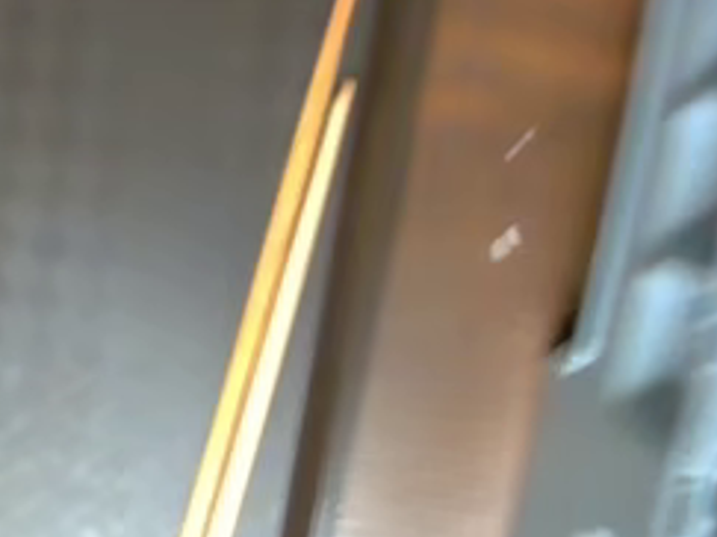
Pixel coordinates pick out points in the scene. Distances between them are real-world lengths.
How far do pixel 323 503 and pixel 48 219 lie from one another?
0.436 feet

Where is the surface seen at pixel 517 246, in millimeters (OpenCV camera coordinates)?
(47, -6, 318)

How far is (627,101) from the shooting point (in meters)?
0.312

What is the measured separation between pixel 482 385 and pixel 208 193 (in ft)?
0.353

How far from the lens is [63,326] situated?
314 mm

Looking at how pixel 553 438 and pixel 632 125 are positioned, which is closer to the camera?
pixel 632 125

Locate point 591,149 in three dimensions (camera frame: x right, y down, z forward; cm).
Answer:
(6.6, -3.5, 31.4)

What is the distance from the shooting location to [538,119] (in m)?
0.312

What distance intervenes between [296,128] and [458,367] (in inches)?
3.65

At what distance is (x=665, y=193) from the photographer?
266mm

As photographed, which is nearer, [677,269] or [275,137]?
[677,269]

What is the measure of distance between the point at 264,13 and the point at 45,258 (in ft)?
0.347

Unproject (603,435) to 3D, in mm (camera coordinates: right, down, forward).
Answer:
(64, 46, 281)

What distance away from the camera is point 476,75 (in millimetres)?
309

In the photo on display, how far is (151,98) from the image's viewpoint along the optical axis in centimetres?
30.4

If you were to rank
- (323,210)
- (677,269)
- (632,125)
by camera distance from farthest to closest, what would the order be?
(323,210) → (632,125) → (677,269)

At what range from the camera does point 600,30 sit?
0.309 m

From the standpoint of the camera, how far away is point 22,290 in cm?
31.1

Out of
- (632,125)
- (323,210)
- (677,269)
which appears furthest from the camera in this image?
(323,210)

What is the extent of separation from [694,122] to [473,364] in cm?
10.3

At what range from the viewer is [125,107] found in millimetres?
304

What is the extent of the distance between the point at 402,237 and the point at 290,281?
0.123 ft

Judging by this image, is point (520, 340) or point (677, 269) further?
point (520, 340)
